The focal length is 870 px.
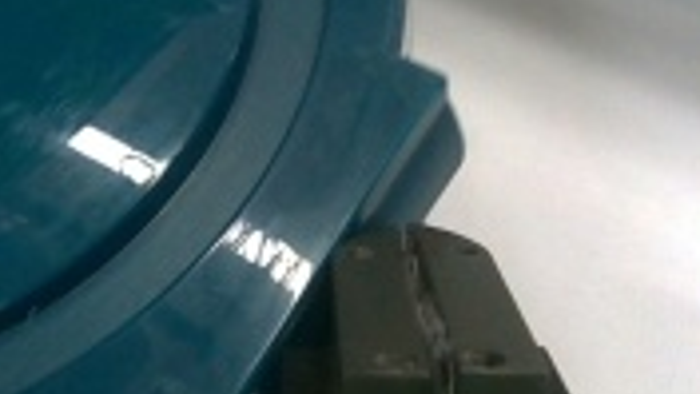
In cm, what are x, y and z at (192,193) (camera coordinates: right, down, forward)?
(-2.0, 0.0, 10.8)

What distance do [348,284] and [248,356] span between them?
0.52 inches

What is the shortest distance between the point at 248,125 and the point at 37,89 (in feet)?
0.109

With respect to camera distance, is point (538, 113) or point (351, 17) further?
point (538, 113)

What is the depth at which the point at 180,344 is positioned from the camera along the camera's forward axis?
0.095m

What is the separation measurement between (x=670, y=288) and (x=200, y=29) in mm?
99

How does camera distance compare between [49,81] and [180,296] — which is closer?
[180,296]

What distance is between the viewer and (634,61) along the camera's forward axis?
0.619 ft

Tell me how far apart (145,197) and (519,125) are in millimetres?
100

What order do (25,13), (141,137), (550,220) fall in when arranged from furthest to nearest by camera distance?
(550,220) → (25,13) → (141,137)

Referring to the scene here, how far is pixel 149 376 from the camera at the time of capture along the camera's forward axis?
0.093m

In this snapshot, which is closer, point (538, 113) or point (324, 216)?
point (324, 216)

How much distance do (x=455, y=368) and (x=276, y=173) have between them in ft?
0.129

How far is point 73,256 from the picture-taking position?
0.335ft

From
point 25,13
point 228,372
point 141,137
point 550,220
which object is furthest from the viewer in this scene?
point 550,220

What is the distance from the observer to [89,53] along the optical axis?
0.126 m

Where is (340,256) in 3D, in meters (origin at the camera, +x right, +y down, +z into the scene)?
(-0.001, 0.007, 0.100)

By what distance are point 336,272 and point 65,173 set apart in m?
0.040

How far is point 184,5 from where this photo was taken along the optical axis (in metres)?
0.128

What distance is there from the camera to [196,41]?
0.123 meters

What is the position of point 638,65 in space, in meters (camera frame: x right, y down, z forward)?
(0.061, -0.028, 0.188)

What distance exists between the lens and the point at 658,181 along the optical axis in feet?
0.571

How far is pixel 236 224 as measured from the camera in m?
0.104
